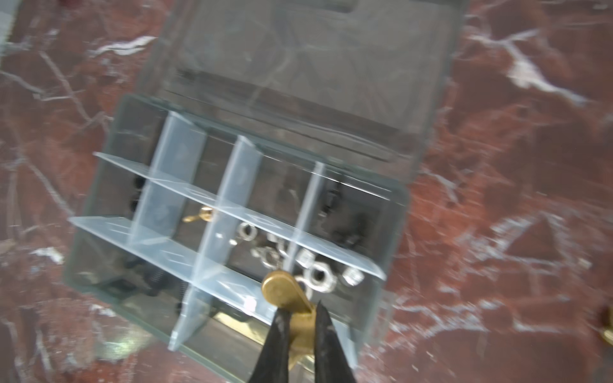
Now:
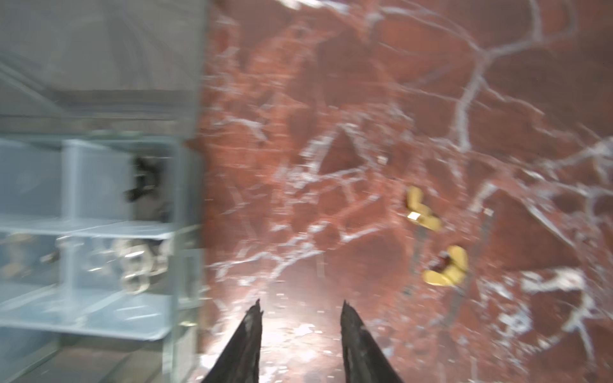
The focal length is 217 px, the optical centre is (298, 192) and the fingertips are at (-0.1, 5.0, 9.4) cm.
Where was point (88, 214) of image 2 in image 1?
[307, 229]
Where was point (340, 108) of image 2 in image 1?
[549, 197]
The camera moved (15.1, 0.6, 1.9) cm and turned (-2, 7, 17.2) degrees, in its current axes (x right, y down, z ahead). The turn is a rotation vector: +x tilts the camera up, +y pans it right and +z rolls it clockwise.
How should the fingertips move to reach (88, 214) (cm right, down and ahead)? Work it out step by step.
Same point in image 1: (307, 229)
Lens distortion: small
Without the rotation = (307, 229) rotated by (2, -7, -17.2) degrees = (290, 221)
Shift in x = 290 − 88 = 202 px
Pixels from centre = 290 − 298 = -8 px
Depth = (focal length × move right − pixels from centre × move ahead) ÷ shift = (217 × 15.1 − (-8) × 1.9) ÷ 202 = (3276.7 − (-15.2)) ÷ 202 = 3291.9 ÷ 202 = 16.3 cm
Right of the camera ≈ -15.8 cm
Down from the camera ≈ 1.5 cm
From the fingertips = (right, down, depth) − fingertips = (-15.8, 1.5, 16.3) − (-0.1, 5.0, 9.4) = (-15.7, -3.5, 6.9) cm
Between the fingers? no
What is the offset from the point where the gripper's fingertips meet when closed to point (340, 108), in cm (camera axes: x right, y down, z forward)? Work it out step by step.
Same point in image 1: (549, 197)
Lens distortion: small
Without the rotation = (549, 197) rotated by (2, -7, -17.2) degrees = (486, 127)
Shift in x = 486 − 340 = 146 px
Pixels from centre = 486 − 298 = 188 px
Depth = (focal length × move right − pixels from centre × move ahead) ÷ shift = (217 × 15.1 − 188 × 1.9) ÷ 146 = (3276.7 − 357.2) ÷ 146 = 2919.5 ÷ 146 = 20.0 cm
Right of the camera ≈ 3.9 cm
Down from the camera ≈ -7.3 cm
From the fingertips = (right, down, depth) − fingertips = (3.9, -7.3, 20.0) − (-0.1, 5.0, 9.4) = (4.0, -12.3, 10.6) cm
Between the fingers? no
